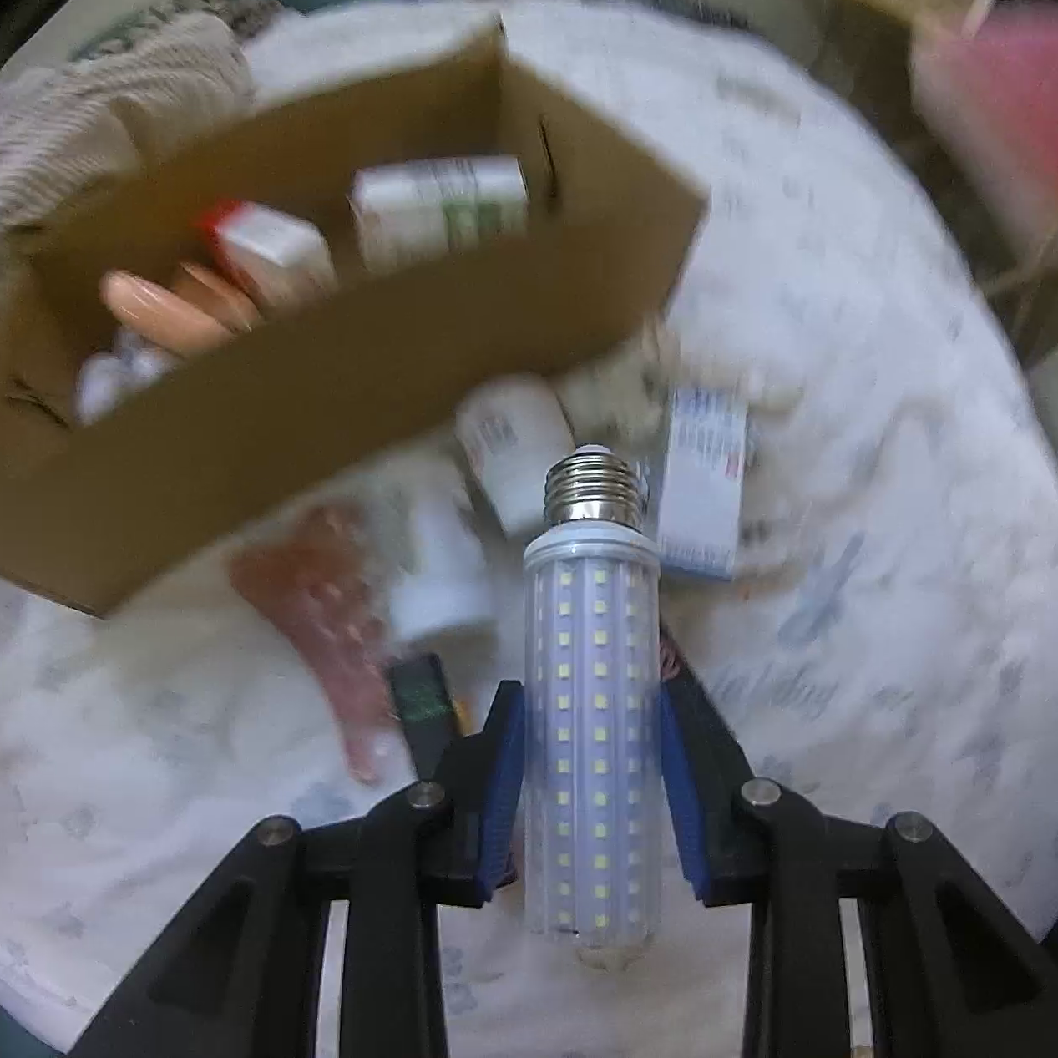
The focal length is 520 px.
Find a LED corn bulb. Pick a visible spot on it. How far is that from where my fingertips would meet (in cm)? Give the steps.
Where the fingertips would meet: pixel (592, 695), depth ≈ 13.1 cm
LED corn bulb: pixel (591, 573), depth ≈ 11.4 cm
Forward = object depth - fingertip depth = 11.4 - 13.1 = -1.7 cm
Right of the fingertips ≈ 0.0 cm
Down from the fingertips ≈ -3.2 cm
Straight-line distance = √(forward² + right² + down²) = √((-1.7)² + 0.0² + (-3.2)²) = 3.6 cm
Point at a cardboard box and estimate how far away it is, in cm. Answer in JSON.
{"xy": [569, 275], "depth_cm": 14.2}
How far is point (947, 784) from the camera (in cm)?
18.4
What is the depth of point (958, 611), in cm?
21.3
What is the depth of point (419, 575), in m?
0.155
